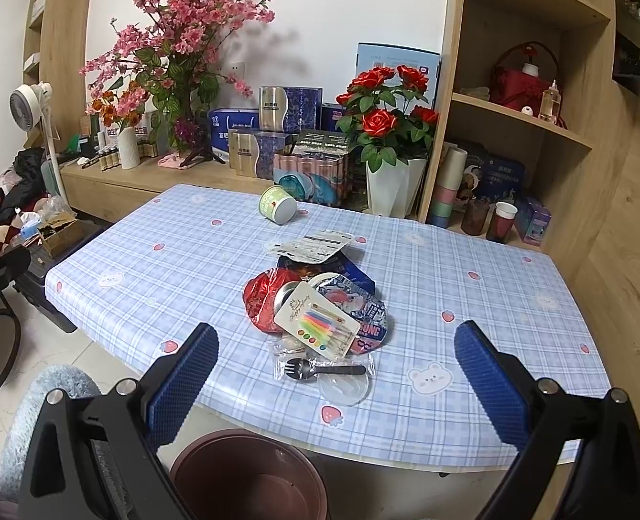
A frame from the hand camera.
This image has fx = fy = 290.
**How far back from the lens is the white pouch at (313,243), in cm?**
about 55.3 centimetres

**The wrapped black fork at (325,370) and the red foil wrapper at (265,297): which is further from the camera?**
the red foil wrapper

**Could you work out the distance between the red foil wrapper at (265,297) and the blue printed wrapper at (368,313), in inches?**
about 6.1 inches

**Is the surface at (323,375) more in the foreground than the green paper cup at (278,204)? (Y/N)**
Y

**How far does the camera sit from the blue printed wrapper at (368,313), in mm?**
about 424 millimetres

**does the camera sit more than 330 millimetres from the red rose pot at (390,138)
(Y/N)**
Y

